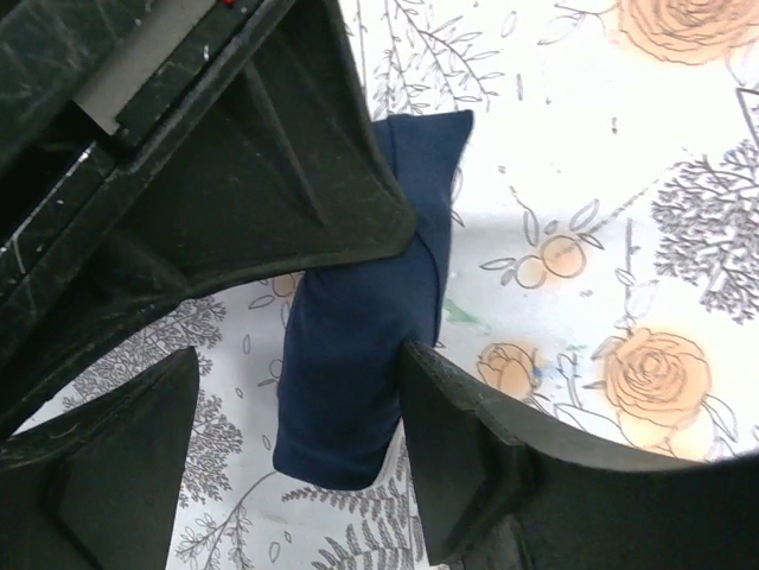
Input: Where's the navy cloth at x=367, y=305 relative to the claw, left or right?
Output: right
